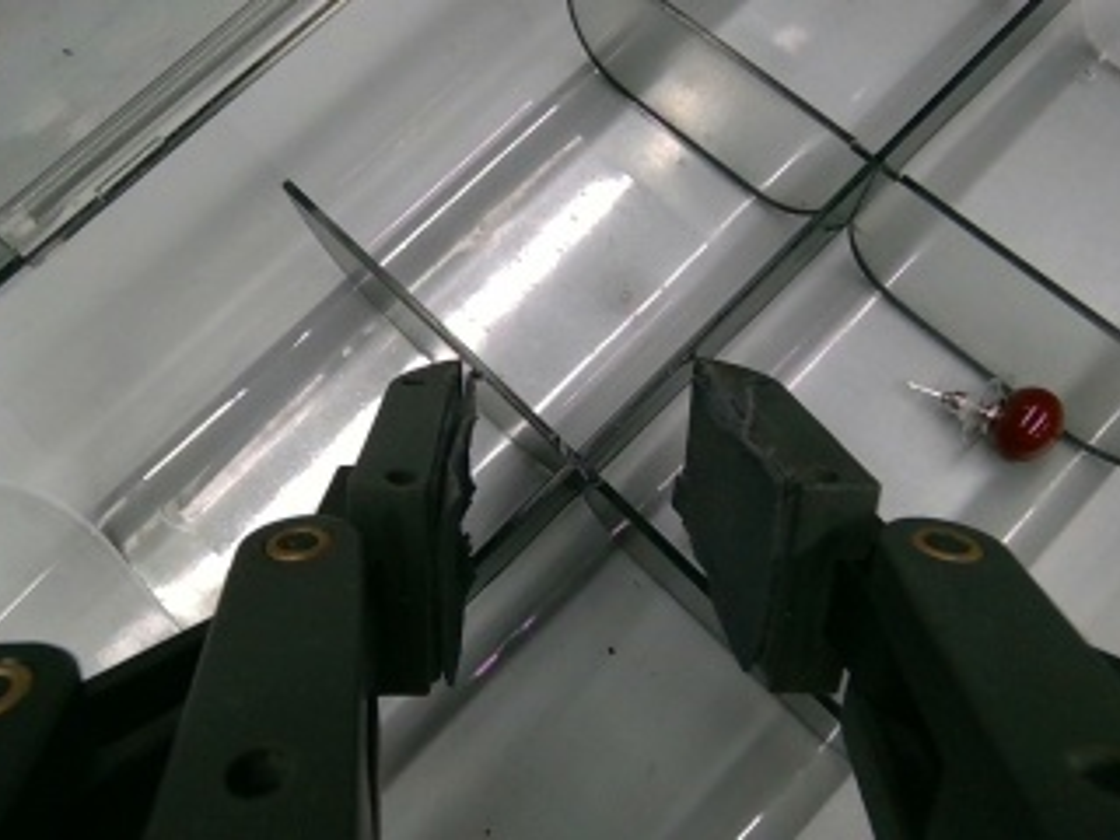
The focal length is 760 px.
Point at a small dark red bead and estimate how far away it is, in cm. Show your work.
Pixel: (1027, 428)
Edge pixels: (1025, 390), (1025, 460)
Size in the image = 460 - 390 = 70 px
Real size ≈ 1.0 cm
Depth = focal length × real size / size in the image = 760 × 1.0 / 70 = 10.9 cm
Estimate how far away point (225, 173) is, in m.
0.140
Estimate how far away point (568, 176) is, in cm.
13.4
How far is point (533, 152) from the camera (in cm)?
13.6
